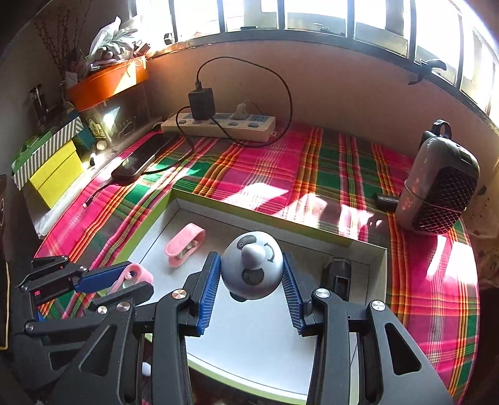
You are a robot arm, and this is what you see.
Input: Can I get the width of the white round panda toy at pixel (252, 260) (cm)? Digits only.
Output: 3.8
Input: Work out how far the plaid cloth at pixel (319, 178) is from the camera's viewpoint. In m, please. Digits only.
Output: 0.268
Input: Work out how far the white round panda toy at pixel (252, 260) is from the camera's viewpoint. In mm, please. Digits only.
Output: 104
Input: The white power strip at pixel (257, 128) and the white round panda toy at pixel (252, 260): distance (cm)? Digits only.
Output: 28.1
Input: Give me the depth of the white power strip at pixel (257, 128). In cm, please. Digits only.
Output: 32.5
